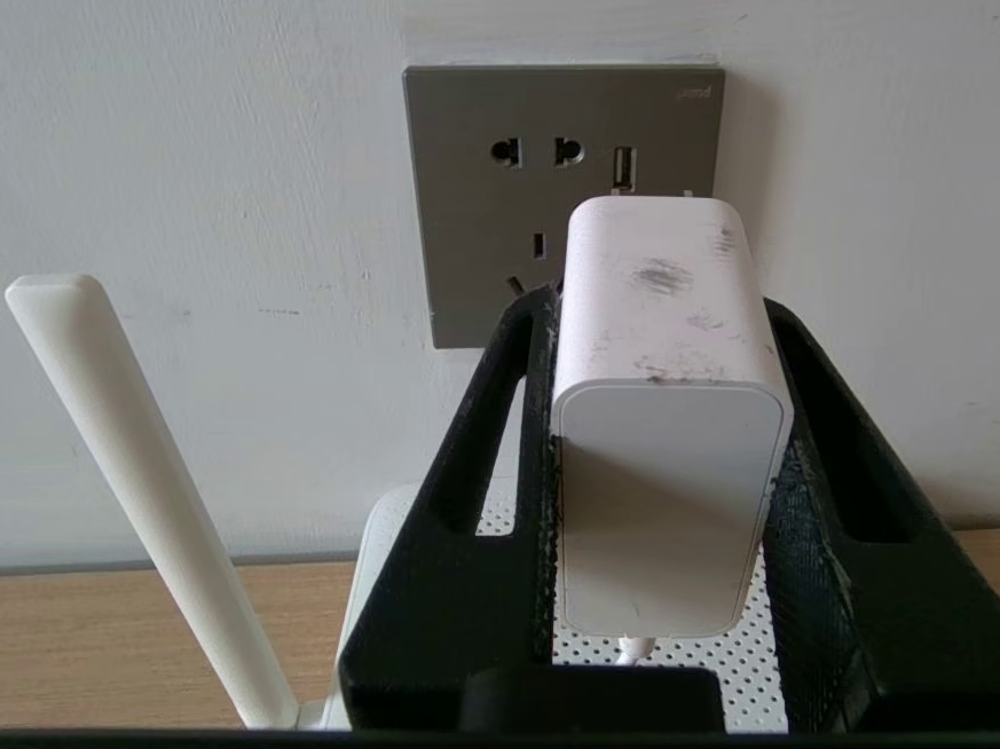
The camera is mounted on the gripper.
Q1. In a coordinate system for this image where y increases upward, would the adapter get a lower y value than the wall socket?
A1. yes

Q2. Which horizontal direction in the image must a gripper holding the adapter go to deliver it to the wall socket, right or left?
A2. left

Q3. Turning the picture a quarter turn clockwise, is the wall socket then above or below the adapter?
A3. above

